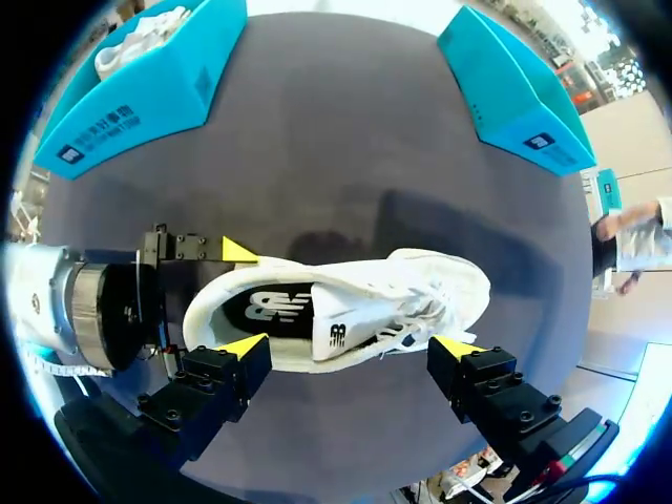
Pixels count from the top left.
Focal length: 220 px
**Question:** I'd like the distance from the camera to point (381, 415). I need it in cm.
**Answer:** 24 centimeters

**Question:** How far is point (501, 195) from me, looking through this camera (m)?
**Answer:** 0.29 meters

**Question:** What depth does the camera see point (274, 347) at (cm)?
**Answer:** 16 centimeters

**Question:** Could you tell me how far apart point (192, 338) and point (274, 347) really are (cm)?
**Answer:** 7 centimeters

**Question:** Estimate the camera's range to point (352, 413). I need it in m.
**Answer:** 0.23 meters

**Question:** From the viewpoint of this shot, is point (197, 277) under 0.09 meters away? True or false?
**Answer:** false

